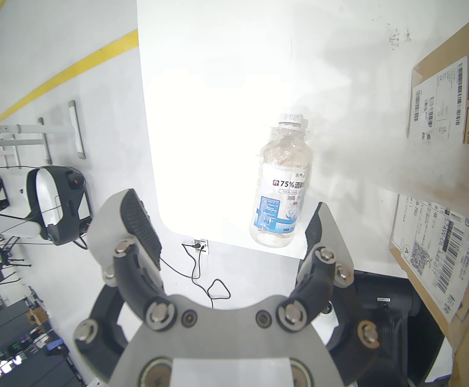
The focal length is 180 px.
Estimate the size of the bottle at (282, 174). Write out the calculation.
Real span ≈ 17.6 cm
Edges: (272, 247), (291, 113)
Span in pixels = √((291 − 272)² + (247 − 113)²) = 135 px
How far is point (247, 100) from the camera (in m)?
0.27
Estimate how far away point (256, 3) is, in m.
0.23
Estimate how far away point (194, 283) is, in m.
1.26
